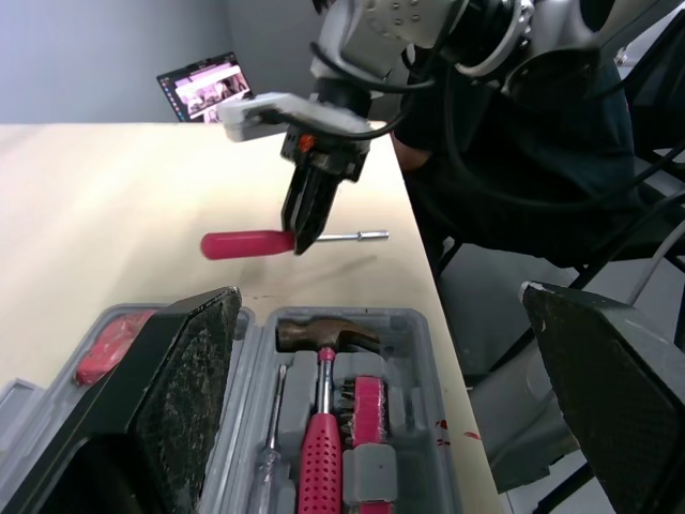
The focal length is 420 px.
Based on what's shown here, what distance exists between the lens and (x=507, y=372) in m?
0.41

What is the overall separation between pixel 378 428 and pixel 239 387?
0.09 metres

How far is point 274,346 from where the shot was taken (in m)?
0.29

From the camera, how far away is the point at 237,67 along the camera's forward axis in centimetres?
116.2

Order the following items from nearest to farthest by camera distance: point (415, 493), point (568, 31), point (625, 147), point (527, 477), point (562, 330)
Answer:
point (562, 330) < point (415, 493) < point (568, 31) < point (527, 477) < point (625, 147)

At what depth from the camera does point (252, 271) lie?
38.6 cm

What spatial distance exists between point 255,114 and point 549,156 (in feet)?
2.25

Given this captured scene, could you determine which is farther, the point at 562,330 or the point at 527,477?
the point at 527,477

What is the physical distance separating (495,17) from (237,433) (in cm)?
29.7

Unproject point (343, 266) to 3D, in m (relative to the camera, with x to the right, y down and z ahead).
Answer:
(-0.004, 0.007, 0.393)

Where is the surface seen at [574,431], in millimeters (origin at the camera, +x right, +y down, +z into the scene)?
(45, 34, 83)

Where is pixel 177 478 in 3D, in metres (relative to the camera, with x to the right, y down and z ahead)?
(-0.026, 0.034, 0.065)

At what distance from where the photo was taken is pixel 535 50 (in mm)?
271

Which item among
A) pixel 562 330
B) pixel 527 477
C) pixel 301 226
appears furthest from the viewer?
pixel 527 477

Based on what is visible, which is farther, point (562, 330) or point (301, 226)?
point (301, 226)

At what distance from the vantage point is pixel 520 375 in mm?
383

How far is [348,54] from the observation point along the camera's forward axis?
0.889ft

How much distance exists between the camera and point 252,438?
23.8cm

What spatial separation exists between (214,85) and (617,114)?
35.88 inches

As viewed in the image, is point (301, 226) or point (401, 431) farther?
point (301, 226)

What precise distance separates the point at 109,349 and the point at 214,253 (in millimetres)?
100

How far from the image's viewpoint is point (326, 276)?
1.245 feet

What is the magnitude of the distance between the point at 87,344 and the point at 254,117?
0.648 ft
